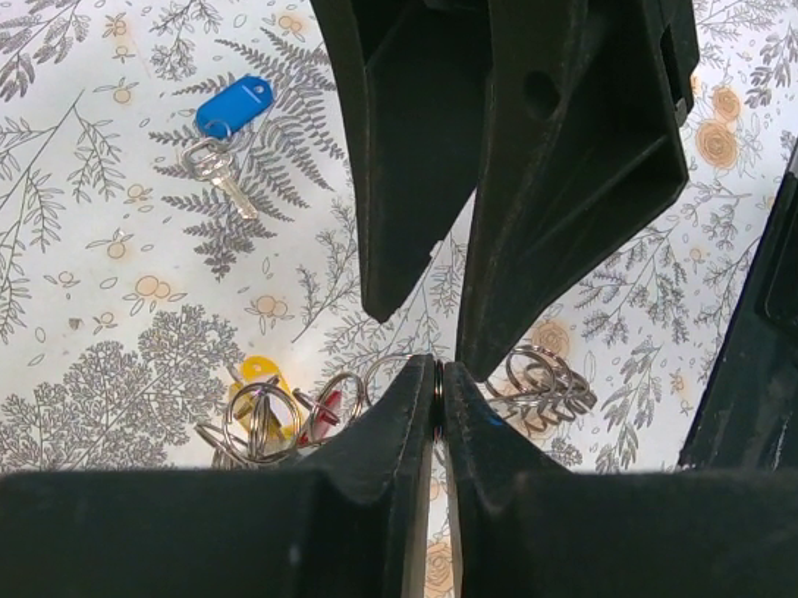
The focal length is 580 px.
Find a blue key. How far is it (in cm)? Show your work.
Pixel: (244, 98)
Endpoints: (223, 91), (247, 124)
Span in pixels = √((247 - 223)² + (124 - 91)²) = 41 px
True span ≈ 2.3 cm
Depth = focal length × true span / span in pixels = 580 × 2.3 / 41 = 32.5 cm
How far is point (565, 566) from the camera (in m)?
0.035
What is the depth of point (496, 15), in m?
0.105
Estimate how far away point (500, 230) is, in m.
0.131
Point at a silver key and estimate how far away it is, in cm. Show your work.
Pixel: (209, 160)
Endpoints: (193, 145), (254, 206)
Span in pixels = √((254 - 193)² + (206 - 145)²) = 86 px
True span ≈ 4.8 cm
Depth = focal length × true span / span in pixels = 580 × 4.8 / 86 = 32.4 cm
